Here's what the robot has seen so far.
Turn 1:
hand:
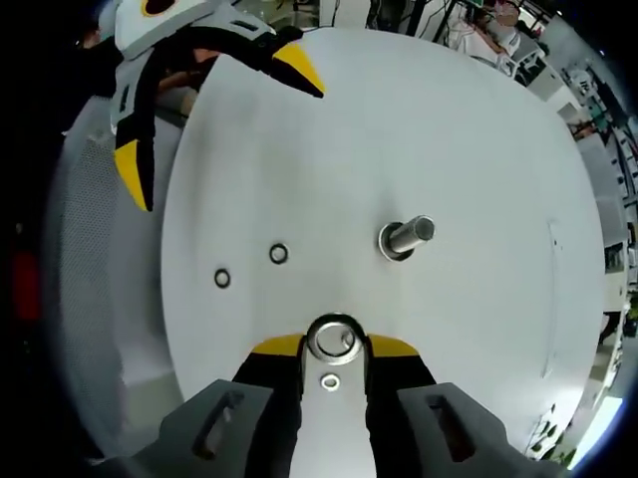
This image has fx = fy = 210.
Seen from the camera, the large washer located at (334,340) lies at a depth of 178 millimetres.
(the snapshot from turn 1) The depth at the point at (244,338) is 176 millimetres.
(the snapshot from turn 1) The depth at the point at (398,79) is 232 millimetres.
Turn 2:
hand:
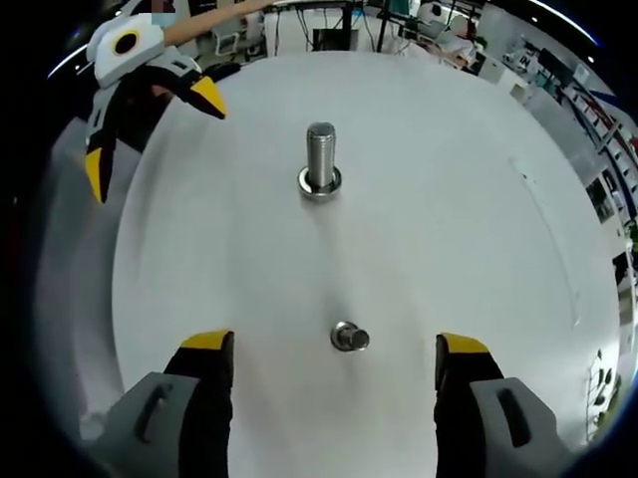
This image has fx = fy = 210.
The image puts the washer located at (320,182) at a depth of 161 millimetres.
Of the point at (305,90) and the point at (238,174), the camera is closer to the point at (238,174).
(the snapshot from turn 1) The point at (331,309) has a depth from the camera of 182 millimetres.
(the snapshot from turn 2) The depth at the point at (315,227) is 168 millimetres.
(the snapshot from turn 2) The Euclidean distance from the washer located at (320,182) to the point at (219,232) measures 94 millimetres.
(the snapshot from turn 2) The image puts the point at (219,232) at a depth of 165 millimetres.
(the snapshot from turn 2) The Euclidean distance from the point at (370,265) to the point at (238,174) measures 150 millimetres.
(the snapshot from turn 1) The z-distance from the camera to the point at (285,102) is 218 millimetres.
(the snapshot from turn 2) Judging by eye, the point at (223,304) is 141 millimetres from the camera.
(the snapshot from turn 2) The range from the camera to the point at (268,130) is 217 millimetres.
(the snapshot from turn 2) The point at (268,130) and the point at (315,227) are 142 millimetres apart.
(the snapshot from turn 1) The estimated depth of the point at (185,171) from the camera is 202 millimetres.
